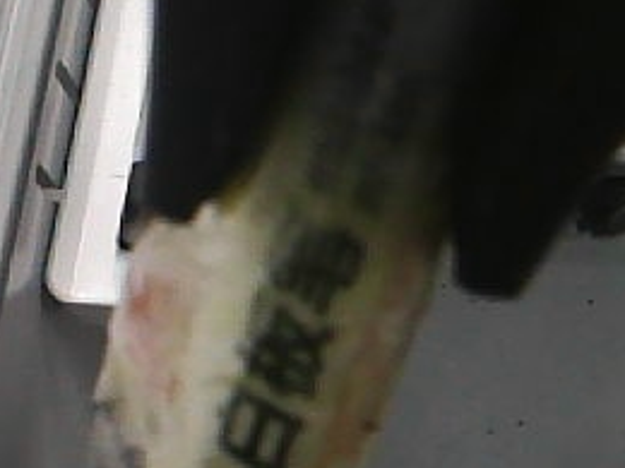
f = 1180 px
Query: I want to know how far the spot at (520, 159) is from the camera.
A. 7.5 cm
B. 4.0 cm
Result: A
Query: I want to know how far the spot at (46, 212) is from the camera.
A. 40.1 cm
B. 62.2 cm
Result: A
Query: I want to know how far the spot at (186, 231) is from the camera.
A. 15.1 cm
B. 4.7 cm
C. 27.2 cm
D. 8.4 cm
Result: D
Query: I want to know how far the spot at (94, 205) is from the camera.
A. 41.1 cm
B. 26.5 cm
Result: A
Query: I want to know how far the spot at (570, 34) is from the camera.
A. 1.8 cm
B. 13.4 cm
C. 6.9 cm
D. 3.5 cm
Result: C
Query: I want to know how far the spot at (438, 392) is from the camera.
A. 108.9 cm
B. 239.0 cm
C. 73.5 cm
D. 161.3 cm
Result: A
